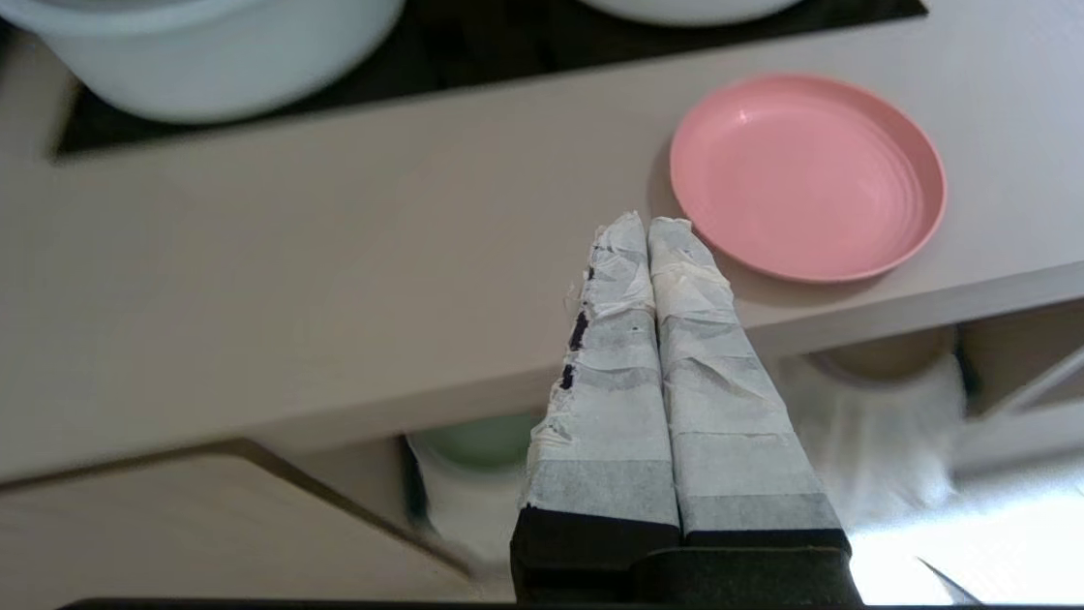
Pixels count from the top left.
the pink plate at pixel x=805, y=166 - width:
19.2 cm
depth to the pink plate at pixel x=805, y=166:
45.9 cm
